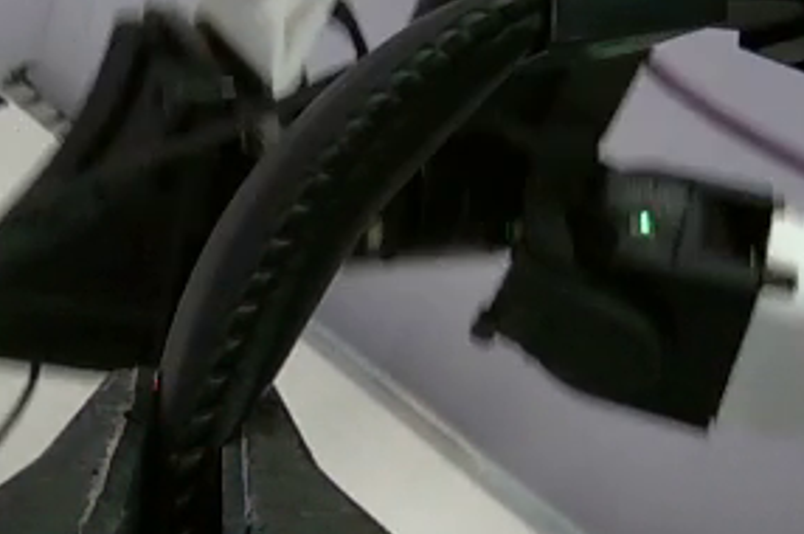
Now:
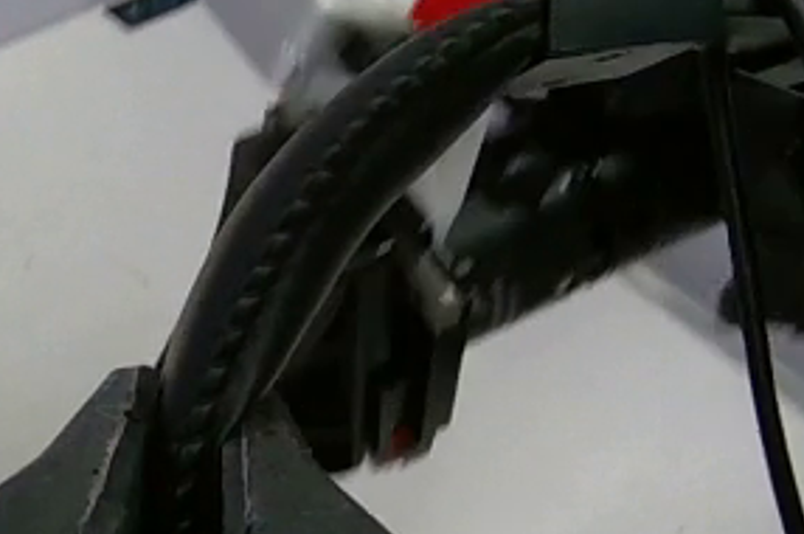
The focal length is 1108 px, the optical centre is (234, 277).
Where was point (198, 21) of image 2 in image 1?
out of view
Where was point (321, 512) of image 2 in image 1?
on the gripper
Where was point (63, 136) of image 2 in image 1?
out of view
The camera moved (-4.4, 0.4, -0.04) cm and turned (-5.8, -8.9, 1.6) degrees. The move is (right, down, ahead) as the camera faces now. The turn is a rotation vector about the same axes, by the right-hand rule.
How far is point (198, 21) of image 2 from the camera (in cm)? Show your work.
Match in image 1: out of view, so can't triangulate
Depth by eye: about 91.3 cm
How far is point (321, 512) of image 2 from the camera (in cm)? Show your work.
Match in image 1: it moves with the camera, so can't triangulate
Depth by eye: about 8.9 cm
